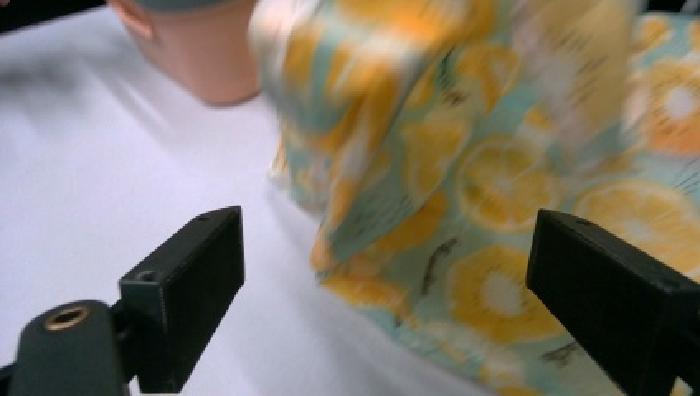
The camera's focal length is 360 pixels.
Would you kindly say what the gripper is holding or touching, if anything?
The gripper's jaws are open and don't appear to be holding anything.
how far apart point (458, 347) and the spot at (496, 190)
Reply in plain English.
The distance from point (458, 347) to the spot at (496, 190) is 7.6 cm.
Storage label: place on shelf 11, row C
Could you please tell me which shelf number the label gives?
The label gives shelf 11.
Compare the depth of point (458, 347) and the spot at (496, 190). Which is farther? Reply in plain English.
Between point (458, 347) and the spot at (496, 190), the more distant from the lens is the spot at (496, 190).
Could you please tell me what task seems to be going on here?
Handling or folding a patterned cloth
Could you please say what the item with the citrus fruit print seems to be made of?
It seems to be made of soft fabric.
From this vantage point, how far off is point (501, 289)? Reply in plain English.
Measured from the camera, point (501, 289) is 15.2 cm away.
